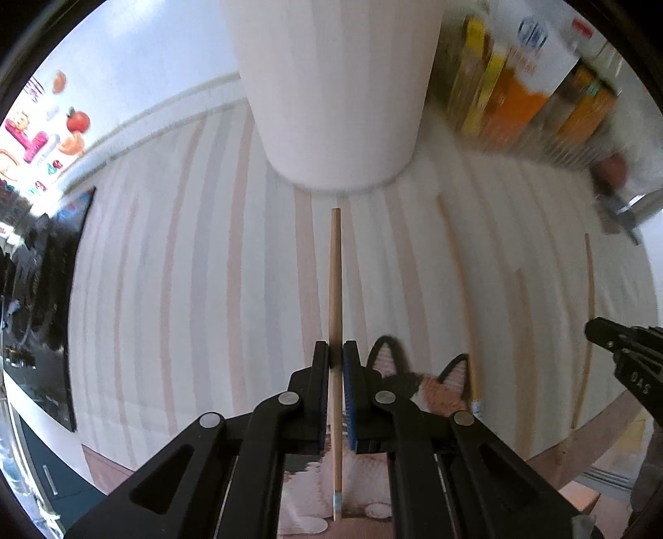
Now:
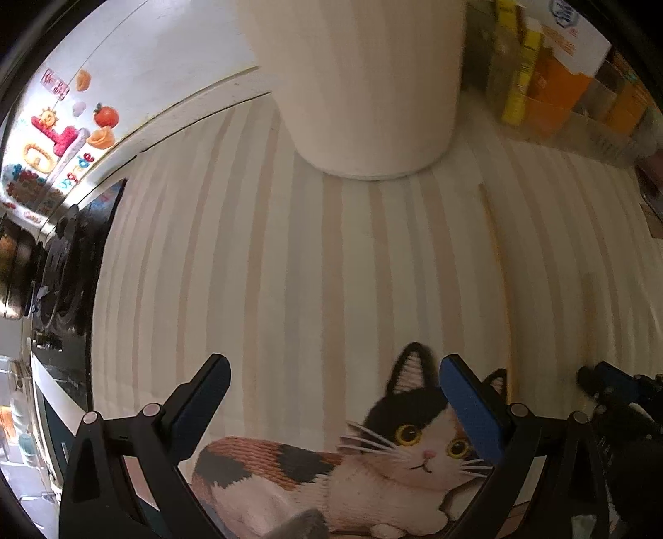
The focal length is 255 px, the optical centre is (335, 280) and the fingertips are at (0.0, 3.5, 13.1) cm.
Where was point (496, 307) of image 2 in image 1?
[455, 302]
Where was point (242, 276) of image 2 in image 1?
[223, 283]
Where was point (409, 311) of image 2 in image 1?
[378, 308]
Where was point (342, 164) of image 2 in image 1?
[314, 174]
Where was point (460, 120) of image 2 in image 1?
[421, 133]
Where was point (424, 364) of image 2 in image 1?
[395, 353]
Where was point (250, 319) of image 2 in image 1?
[234, 323]
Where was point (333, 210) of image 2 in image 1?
[305, 220]
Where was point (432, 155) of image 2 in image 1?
[396, 167]
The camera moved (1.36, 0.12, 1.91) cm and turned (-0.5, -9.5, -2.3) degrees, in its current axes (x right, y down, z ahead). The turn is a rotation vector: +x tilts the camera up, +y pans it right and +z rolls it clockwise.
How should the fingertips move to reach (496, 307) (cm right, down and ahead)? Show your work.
Same point in image 1: (455, 302)
Lens distortion: too large to triangulate
Estimated depth ≈ 14.5 cm
Right of the camera ≈ 10.8 cm
Down from the camera ≈ 1.8 cm
Offset = (right, down, depth) - fingertips = (10.8, 1.8, 14.5) - (0.0, 3.5, 13.1) = (10.8, -1.7, 1.4) cm
Between the fingers? no
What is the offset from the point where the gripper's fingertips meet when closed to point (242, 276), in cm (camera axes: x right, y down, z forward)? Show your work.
Same point in image 1: (223, 283)
Lens distortion: too large to triangulate
Estimated depth ≈ 19.4 cm
Right of the camera ≈ -7.4 cm
Down from the camera ≈ -0.3 cm
Offset = (right, down, depth) - fingertips = (-7.4, -0.3, 19.4) - (0.0, 3.5, 13.1) = (-7.4, -3.8, 6.3) cm
Between the fingers? no
